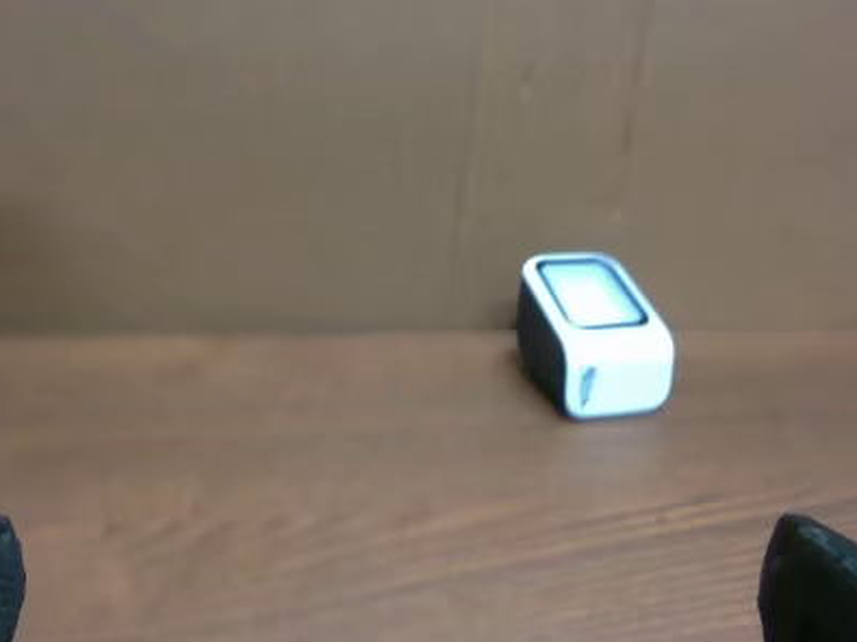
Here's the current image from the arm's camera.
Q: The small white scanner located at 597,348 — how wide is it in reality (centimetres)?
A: 11.7 centimetres
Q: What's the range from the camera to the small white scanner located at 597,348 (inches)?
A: 20.0 inches
